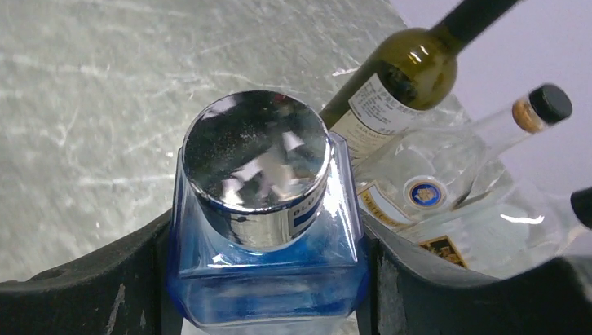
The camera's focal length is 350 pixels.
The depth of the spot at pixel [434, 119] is 22.9 inches.
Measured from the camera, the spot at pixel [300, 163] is 3.3 inches away.
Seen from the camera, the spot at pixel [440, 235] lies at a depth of 13.0 inches.
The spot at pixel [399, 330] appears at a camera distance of 3.2 inches.
